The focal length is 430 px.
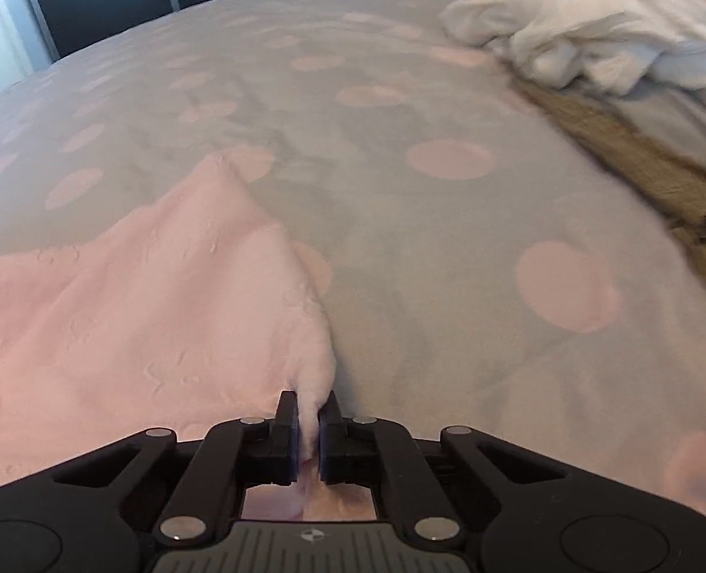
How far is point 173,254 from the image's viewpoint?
22.2 cm

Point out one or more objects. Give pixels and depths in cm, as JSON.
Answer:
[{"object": "pink textured garment", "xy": [89, 318], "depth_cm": 20.1}, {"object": "bed", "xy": [367, 103], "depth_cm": 42.2}]

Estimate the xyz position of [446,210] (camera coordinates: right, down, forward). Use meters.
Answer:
(0.065, -0.052, 0.294)

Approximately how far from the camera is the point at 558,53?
356 mm

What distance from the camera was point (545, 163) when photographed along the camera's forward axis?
12.91 inches

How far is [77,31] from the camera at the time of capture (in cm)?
159.9

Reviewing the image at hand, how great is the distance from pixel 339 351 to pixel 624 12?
37.7 centimetres

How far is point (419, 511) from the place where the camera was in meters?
0.063

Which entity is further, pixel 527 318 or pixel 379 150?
pixel 379 150

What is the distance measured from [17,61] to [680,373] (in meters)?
2.576

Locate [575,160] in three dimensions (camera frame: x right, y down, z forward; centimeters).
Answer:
(19.3, -10.8, 32.9)

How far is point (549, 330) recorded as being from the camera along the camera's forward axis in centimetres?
22.1

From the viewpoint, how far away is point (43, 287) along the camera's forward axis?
0.723 feet

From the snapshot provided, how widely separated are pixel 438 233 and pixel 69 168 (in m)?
0.415

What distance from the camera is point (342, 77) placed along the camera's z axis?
0.481m

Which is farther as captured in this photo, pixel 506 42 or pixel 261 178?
pixel 506 42

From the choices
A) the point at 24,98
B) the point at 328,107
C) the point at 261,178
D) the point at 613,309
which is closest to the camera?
the point at 613,309

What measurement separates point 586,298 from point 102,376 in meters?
0.265
